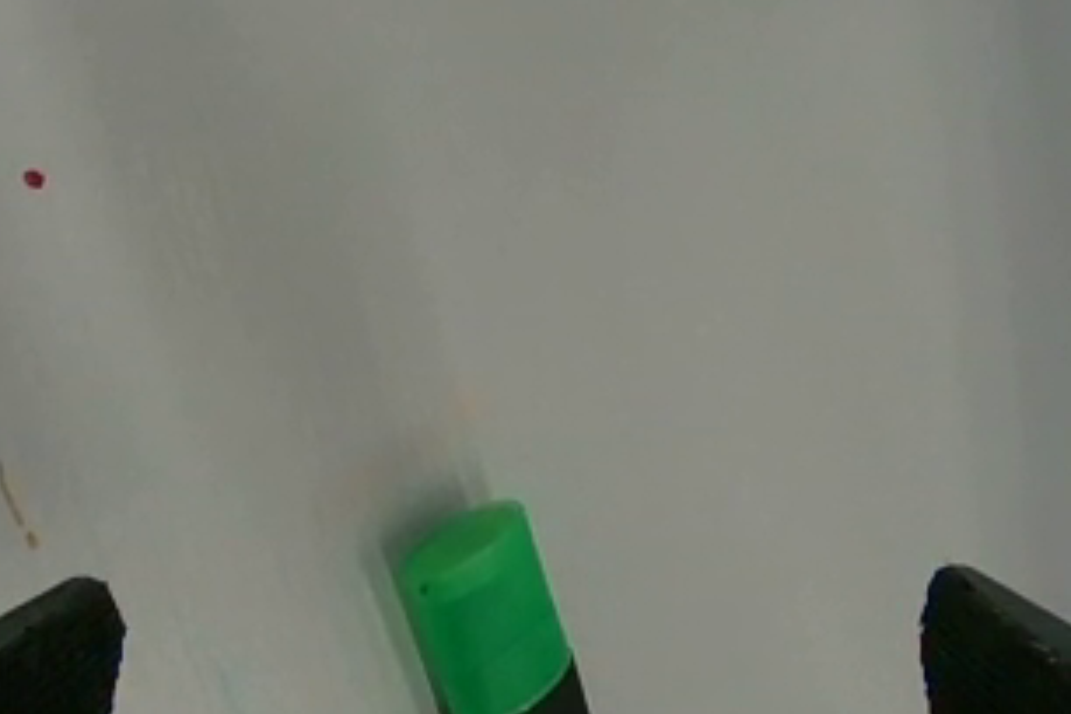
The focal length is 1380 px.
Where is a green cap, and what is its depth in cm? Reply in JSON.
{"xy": [477, 600], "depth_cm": 23.3}
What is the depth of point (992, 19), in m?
0.39
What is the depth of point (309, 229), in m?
0.22
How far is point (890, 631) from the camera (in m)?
0.37
